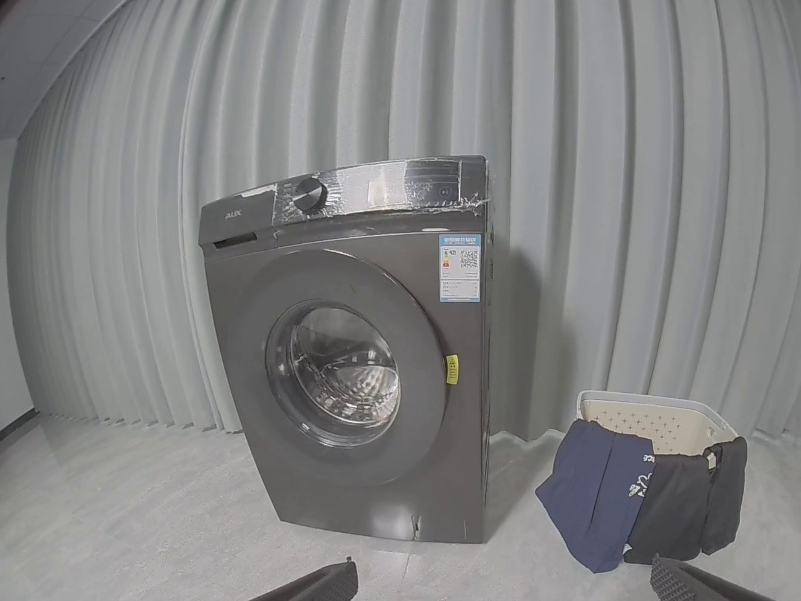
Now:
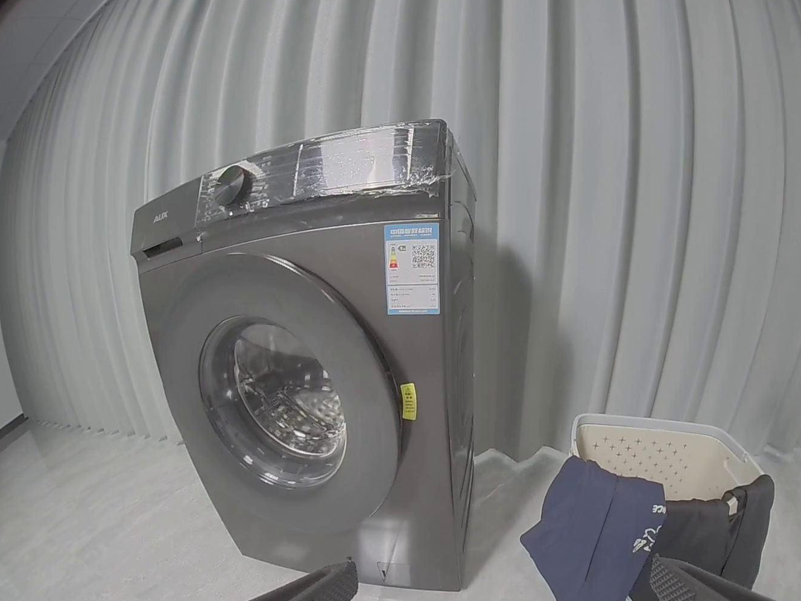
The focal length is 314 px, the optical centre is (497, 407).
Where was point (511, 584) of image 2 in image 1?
[526, 539]
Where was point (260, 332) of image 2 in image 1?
[323, 315]
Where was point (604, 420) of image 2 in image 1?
[604, 396]
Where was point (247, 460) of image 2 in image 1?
[304, 426]
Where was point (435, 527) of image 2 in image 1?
[465, 479]
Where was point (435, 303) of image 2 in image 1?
[476, 294]
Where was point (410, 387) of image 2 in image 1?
[454, 358]
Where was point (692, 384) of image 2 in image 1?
[683, 370]
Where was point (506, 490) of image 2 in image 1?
[517, 464]
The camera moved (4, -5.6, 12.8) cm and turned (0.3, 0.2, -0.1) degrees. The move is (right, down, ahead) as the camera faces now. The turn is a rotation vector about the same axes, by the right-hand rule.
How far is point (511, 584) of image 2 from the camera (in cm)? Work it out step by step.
In image 1: (526, 539)
Lens distortion: too large to triangulate
Estimated depth ≈ 67.2 cm
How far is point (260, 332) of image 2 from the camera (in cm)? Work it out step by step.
In image 1: (323, 315)
Lens distortion: too large to triangulate
Estimated depth ≈ 42.7 cm
